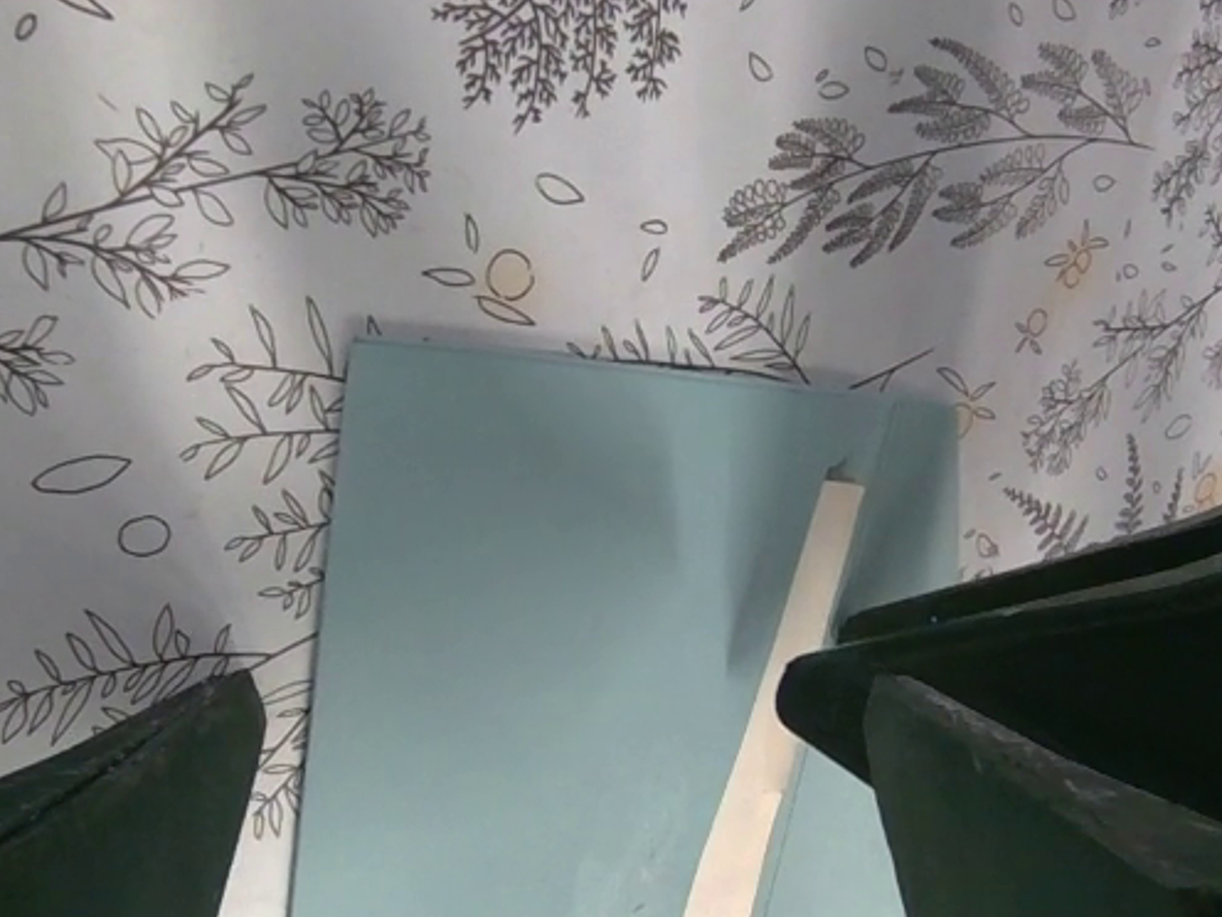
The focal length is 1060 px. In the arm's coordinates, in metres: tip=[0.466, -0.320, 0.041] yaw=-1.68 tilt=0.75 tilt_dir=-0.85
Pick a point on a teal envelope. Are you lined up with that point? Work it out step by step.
Teal envelope: pixel (572, 494)
Spot straight below the gripper: (468, 637)
Gap right in the picture ≈ 0.019 m
Gap up in the picture ≈ 0.021 m
Picture right, in the arm's axes = (cos(yaw), sin(yaw)) = (cos(-1.68), sin(-1.68)) = (-0.109, -0.994)
Picture up, in the arm's axes = (-sin(yaw), cos(yaw)) = (0.994, -0.109)
Move = gap right × picture right + gap up × picture up = 0.019 × (-0.109, -0.994) + 0.021 × (0.994, -0.109) = (0.019, -0.021) m
New position = tip + move = (0.466, -0.320) + (0.019, -0.021) = (0.485, -0.341) m
Distance to move = √(0.019² + (-0.021)²) = 0.028 m
Lined up (within 0.02 m)? 0.028 ≥ 0.02, so no
